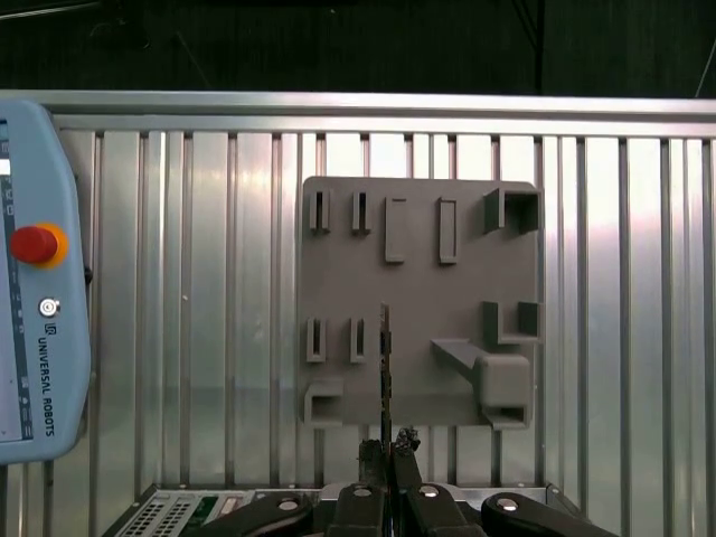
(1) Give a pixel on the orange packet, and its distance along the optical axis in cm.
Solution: I can't spot any orange packet.
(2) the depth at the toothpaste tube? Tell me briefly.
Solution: I can't tell, because I don't see any toothpaste tube.
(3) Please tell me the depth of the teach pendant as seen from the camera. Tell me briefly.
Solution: 35.4 centimeters or so.
